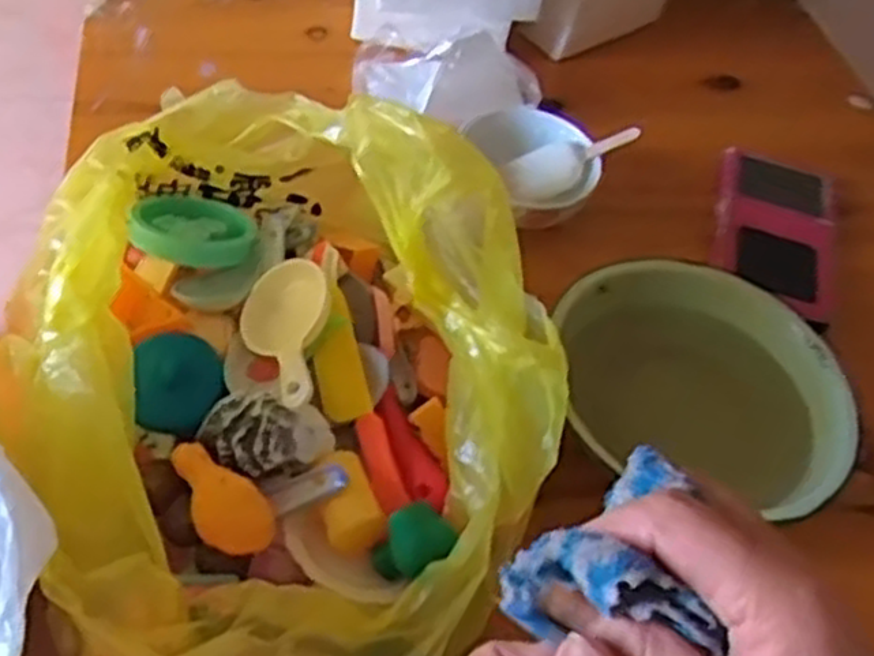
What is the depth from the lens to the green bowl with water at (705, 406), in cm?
54.9
